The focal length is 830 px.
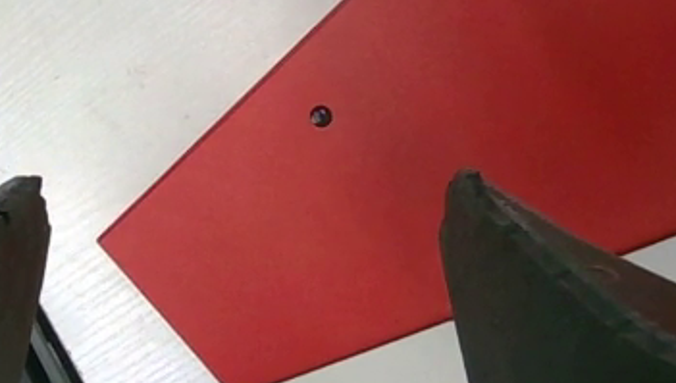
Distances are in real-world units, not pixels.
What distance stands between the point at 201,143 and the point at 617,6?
0.154m

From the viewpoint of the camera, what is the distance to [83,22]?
344 millimetres

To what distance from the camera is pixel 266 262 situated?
0.323m

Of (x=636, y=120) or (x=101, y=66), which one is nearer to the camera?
(x=636, y=120)

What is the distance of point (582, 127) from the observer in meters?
0.275

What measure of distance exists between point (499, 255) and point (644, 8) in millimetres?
170

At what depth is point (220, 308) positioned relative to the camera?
33.4 centimetres

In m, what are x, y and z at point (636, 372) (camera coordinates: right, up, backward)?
(0.027, -0.016, -0.080)

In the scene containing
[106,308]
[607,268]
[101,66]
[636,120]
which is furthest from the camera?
[106,308]

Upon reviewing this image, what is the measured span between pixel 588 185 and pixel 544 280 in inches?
7.33

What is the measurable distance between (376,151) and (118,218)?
0.374 feet

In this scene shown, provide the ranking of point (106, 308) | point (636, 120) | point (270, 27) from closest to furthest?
point (636, 120) < point (270, 27) < point (106, 308)

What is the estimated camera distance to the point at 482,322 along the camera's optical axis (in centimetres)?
12.9

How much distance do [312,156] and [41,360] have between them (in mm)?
188

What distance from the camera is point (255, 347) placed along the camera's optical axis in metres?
0.335

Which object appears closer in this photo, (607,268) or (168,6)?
(607,268)

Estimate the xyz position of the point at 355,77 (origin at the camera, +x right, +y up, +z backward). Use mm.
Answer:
(5, 40, -292)

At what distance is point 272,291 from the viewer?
325 mm

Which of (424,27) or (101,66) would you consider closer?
(424,27)

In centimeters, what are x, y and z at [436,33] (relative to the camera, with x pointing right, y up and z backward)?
(3.2, 5.3, -27.9)

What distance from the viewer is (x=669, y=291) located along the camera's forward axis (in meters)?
0.097

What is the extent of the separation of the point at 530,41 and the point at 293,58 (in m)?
0.082

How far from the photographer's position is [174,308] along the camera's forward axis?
341 mm
